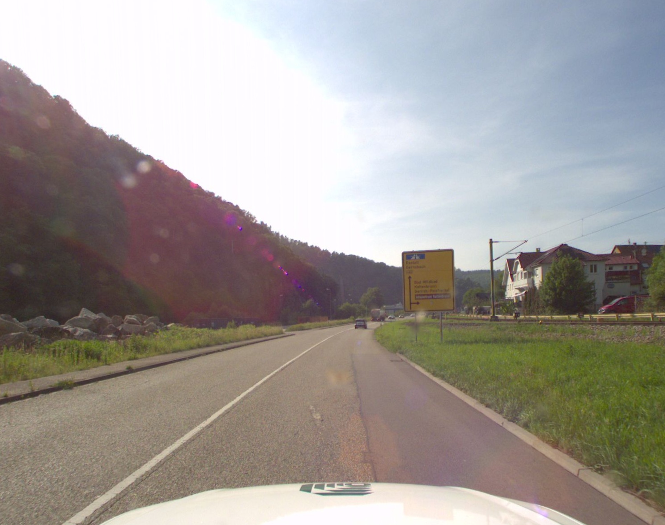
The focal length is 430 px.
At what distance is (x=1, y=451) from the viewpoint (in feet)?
16.1

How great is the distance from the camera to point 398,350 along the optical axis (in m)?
19.3

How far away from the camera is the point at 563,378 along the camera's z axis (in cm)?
676

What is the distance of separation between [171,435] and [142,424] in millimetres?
905

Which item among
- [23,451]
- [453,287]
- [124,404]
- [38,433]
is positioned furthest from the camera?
[453,287]

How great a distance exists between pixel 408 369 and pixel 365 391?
450cm

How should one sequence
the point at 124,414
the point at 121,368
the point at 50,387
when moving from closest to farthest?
1. the point at 124,414
2. the point at 50,387
3. the point at 121,368

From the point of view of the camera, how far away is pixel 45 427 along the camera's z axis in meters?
6.11

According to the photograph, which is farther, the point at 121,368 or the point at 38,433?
the point at 121,368

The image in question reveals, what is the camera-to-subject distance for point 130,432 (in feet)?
18.8

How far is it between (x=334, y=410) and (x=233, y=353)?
45.2ft

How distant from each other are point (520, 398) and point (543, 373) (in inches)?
89.8

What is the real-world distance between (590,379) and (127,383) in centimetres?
1011

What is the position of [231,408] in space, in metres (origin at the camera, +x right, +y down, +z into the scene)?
(-1.79, 2.54, 7.38)

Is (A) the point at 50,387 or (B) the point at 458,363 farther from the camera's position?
(B) the point at 458,363

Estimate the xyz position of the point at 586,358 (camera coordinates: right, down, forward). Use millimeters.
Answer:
(5470, 2055, 9193)

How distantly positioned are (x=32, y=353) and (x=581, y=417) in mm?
15572

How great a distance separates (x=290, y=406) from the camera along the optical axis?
7.61 meters

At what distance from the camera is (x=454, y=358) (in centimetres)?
1266

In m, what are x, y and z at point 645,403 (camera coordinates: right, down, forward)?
(3.77, 1.68, 5.10)

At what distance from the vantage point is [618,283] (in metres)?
74.2

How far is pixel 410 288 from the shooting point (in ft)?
71.0

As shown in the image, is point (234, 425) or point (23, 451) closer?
point (23, 451)
